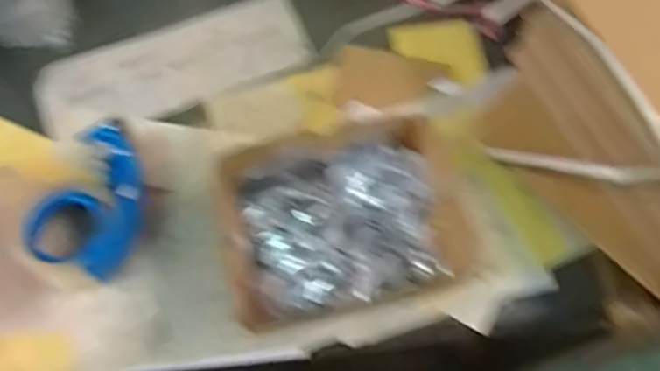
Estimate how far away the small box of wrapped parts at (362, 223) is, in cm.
54.4
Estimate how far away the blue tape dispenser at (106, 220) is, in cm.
55.9
